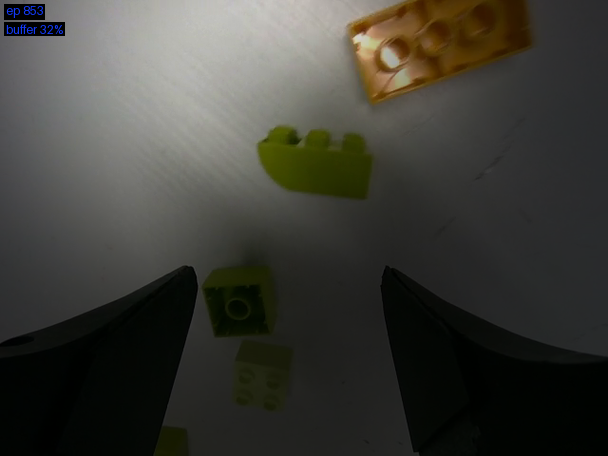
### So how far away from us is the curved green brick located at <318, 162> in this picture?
~152 mm

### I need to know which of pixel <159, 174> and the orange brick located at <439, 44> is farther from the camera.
pixel <159, 174>

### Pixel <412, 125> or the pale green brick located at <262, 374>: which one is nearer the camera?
pixel <412, 125>

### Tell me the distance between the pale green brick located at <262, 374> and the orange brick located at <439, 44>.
~184 mm

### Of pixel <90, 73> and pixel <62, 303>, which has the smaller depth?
pixel <90, 73>

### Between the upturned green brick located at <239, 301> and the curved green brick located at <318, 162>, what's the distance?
~89 mm

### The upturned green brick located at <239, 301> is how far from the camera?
~197 mm

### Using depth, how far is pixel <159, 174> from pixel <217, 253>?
~51 mm

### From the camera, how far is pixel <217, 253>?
~205 mm

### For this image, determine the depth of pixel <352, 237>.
~194 mm

